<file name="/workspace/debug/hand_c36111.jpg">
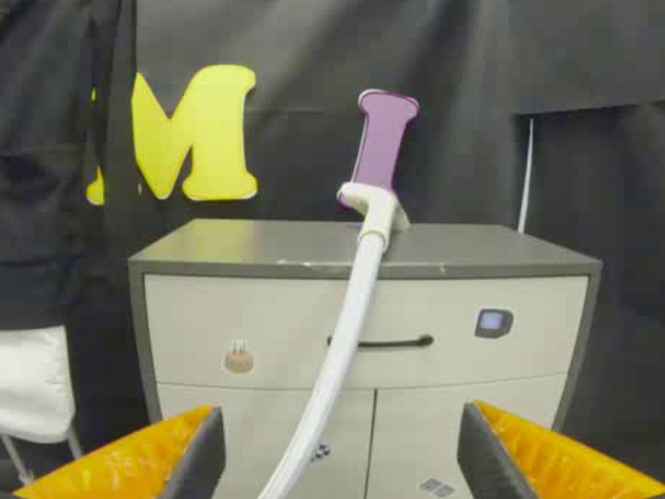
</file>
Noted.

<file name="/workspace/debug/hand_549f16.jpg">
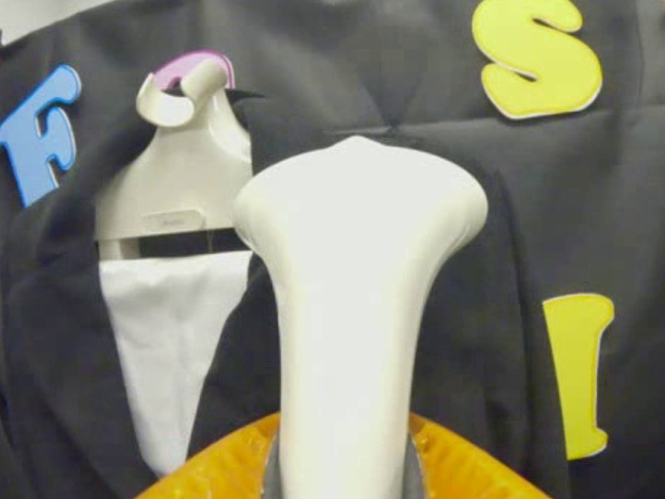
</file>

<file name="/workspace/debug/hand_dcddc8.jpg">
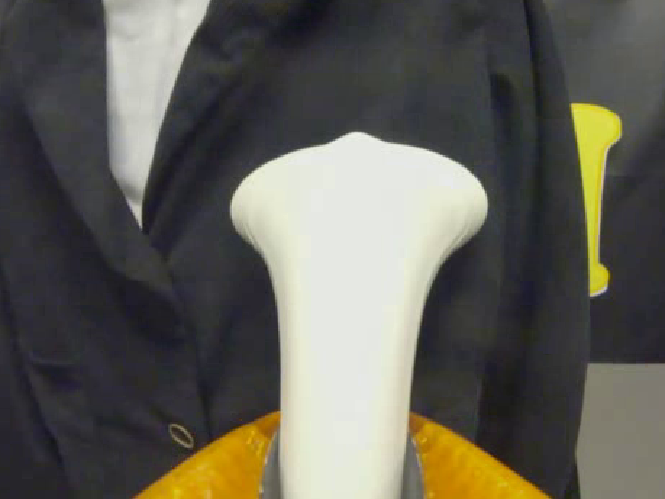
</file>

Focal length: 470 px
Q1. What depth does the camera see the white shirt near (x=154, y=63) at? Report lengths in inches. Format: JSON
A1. {"value_in": 9.8}

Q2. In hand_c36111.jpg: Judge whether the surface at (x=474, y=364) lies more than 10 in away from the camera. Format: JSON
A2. {"value": true}

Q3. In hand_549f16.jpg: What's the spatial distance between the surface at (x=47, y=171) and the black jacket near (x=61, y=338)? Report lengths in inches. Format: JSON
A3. {"value_in": 26.1}

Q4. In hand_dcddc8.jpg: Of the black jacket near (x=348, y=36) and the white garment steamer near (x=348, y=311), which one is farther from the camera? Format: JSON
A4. {"value": "black jacket"}

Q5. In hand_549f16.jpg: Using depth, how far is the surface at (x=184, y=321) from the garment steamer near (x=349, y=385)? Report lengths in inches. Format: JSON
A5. {"value_in": 7.0}

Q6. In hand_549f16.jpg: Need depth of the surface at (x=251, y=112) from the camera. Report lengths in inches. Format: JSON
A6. {"value_in": 11.3}

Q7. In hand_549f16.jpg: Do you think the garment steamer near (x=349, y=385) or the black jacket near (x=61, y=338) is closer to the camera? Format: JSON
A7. {"value": "garment steamer"}

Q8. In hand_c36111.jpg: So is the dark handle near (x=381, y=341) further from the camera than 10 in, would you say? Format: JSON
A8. {"value": true}

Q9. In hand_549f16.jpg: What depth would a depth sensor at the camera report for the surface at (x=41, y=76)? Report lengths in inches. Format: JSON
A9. {"value_in": 31.8}

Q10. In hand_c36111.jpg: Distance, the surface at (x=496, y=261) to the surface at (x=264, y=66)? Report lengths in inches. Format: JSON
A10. {"value_in": 27.1}

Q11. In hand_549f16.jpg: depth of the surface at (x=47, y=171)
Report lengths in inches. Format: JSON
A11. {"value_in": 30.4}

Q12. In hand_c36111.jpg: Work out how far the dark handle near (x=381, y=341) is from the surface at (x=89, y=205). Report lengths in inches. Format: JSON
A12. {"value_in": 15.7}

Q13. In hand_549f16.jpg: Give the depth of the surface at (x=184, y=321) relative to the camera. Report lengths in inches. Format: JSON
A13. {"value_in": 10.6}

